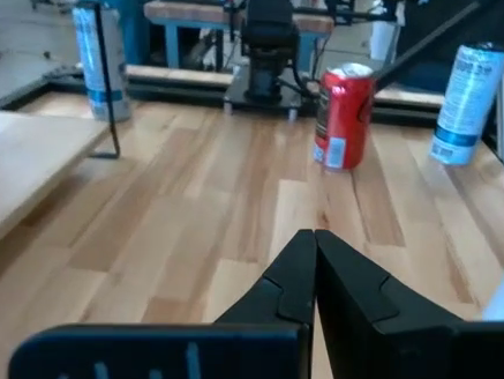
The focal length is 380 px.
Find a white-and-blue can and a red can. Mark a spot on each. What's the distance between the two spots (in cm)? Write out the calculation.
White-and-blue can: pixel (85, 13), depth ~ 47.5 cm
Red can: pixel (346, 82), depth ~ 42.0 cm
Difference across the image ~ 34.1 cm
Depth difference = 47.5 - 42.0 = 5.5 cm
Total distance = sqrt(difference across the image**2 + depth difference**2) = sqrt(34.1**2 + 5.5**2) = 34.5 cm
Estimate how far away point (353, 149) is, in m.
0.460
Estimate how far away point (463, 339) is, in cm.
3.5
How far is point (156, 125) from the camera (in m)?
0.557
